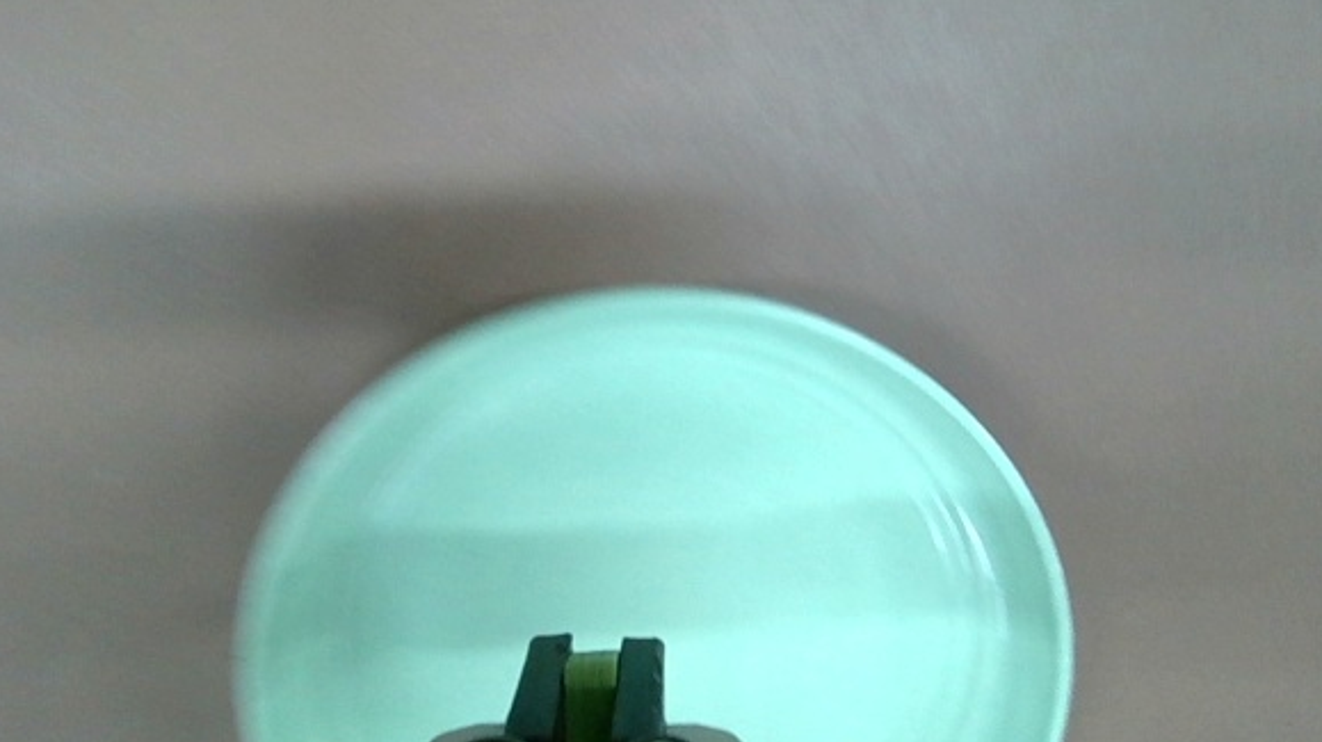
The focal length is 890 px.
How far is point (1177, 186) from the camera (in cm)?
21.0
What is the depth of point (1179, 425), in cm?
22.3
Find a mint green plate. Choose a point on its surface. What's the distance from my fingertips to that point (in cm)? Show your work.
Where the fingertips would meet: at (595, 686), depth: about 16.4 cm
Mint green plate: at (711, 473), depth: about 21.8 cm
Forward = object depth - fingertip depth = 21.8 - 16.4 = 5.4 cm
Right of the fingertips: about 2.5 cm
Down from the fingertips: about -3.3 cm
Total distance = sqrt(forward^2 + right^2 + down^2) = sqrt(5.4^2 + 2.5^2 + (-3.3)^2) = 6.8 cm
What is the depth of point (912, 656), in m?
0.23
